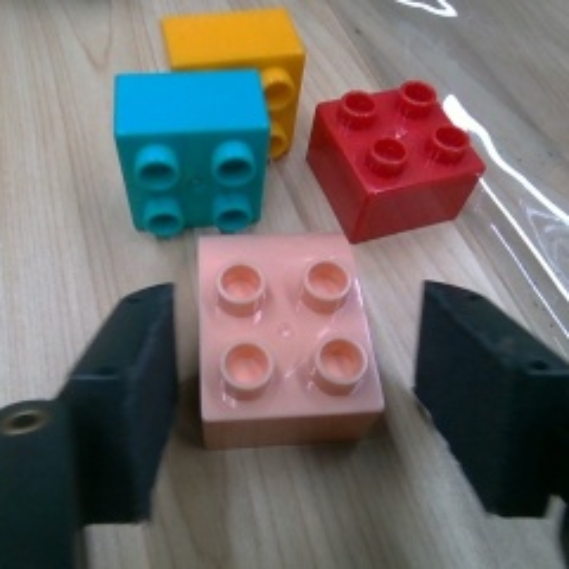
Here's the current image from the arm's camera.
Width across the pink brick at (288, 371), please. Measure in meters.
0.027 meters
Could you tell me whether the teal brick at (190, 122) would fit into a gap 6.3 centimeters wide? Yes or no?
Yes
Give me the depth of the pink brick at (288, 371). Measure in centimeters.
8.4 centimeters
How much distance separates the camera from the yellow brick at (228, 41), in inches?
4.6 inches
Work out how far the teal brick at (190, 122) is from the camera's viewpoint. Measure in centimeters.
10.3 centimeters
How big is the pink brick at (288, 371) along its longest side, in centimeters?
4.0 centimeters
